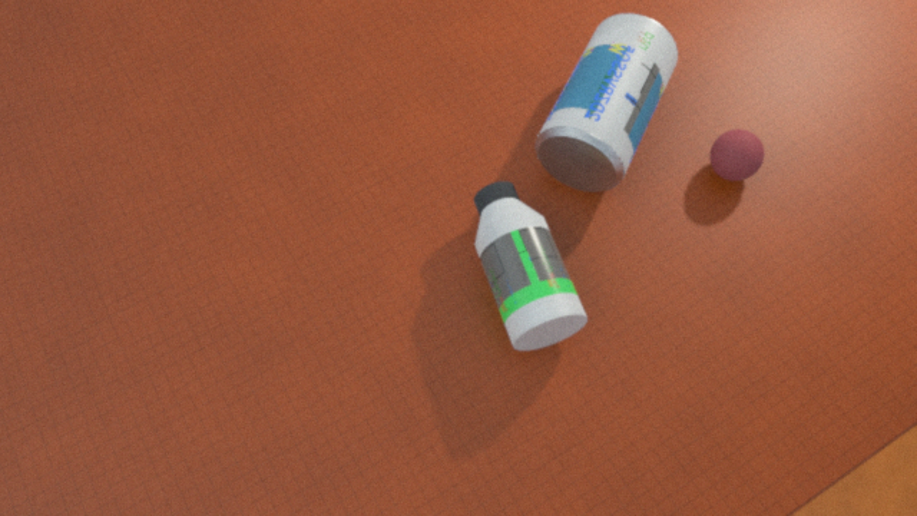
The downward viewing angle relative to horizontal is 63°.
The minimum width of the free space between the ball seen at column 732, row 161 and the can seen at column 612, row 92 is 4.9 cm.
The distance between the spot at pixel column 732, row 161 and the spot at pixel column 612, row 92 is 10.1 cm.
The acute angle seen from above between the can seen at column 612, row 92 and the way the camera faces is 27°.
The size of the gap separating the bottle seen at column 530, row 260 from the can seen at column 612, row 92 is 3.2 cm.
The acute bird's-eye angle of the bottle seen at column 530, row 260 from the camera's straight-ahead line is 17°.
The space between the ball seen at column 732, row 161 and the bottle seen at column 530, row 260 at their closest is 13.7 cm.
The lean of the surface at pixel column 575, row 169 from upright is 0°.
